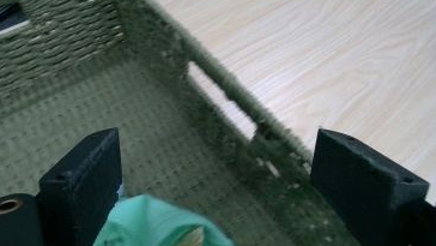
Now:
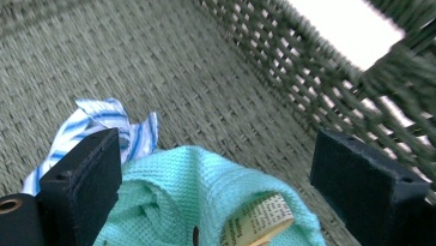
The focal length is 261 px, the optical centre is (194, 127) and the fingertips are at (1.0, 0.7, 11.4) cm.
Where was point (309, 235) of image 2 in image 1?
out of view
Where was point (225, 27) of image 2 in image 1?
[179, 99]
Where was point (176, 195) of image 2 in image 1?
[134, 231]
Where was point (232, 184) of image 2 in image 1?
[167, 221]
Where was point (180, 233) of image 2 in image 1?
out of view
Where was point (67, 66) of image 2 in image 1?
[59, 135]
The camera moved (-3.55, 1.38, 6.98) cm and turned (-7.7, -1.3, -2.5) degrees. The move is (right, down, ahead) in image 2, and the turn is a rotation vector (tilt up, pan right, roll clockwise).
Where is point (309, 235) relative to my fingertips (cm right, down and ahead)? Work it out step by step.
In image 1: out of view, so can't triangulate
Depth by eye ≈ 14.3 cm
Right of the camera = (x - centre x) * depth / focal length = (309 - 194) * 14.3 / 261 = 6.3 cm
Down from the camera = (y - centre y) * depth / focal length = (235 - 127) * 14.3 / 261 = 5.9 cm
Offset = (right, down, depth) - fingertips = (6.3, 5.9, 14.3) - (1.0, 0.7, 11.4) = (5.3, 5.2, 2.9) cm
Between the fingers? no
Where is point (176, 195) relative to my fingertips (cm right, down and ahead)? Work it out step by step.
In image 1: (134, 231)
Lens distortion: small
With the camera's turn undone = (134, 231) rotated by (7.7, 1.3, 2.5) degrees = (139, 189)
Parallax in x = 139 - 176 = -37 px
Pixels from centre = 139 - 194 = -55 px
Depth = (focal length * move right - pixels from centre * move ahead) / parallax = (261 * (-3.55) - (-55) * 6.98) / (-37) = (-926.55 - (-383.9)) / (-37) = -542.65 / (-37) = 14.7 cm
Right of the camera = (x - centre x) * depth / focal length = (176 - 194) * 14.7 / 261 = -1.0 cm
Down from the camera = (y - centre y) * depth / focal length = (195 - 127) * 14.7 / 261 = 3.8 cm
Offset = (right, down, depth) - fingertips = (-1.0, 3.8, 14.7) - (1.0, 0.7, 11.4) = (-2.0, 3.1, 3.3) cm
Between the fingers? no
